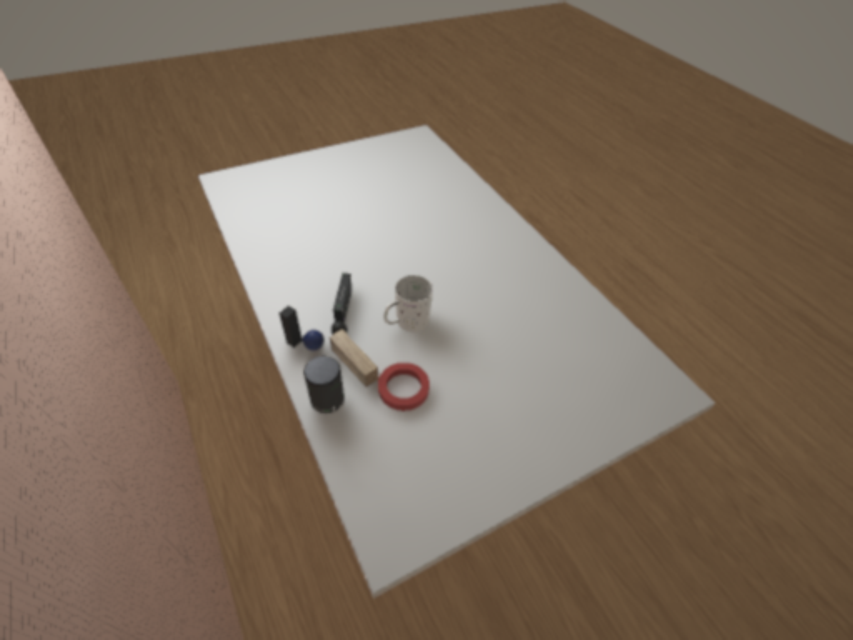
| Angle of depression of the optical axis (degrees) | 48 |
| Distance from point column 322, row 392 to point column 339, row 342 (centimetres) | 16.3 |
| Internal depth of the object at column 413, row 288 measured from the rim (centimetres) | 10.7 |
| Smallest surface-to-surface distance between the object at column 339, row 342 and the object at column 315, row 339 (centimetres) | 1.4 |
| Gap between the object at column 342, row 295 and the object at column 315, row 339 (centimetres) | 5.0 |
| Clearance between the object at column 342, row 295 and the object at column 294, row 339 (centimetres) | 8.3 |
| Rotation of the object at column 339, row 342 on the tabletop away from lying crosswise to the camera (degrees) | 49 |
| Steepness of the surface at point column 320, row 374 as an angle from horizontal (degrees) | 1 |
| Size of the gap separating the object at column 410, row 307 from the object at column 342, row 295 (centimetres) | 9.9 |
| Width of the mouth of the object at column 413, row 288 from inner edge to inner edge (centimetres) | 8.6 |
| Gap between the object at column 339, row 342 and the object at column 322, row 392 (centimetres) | 4.5 |
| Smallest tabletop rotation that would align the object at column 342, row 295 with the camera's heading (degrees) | 1 |
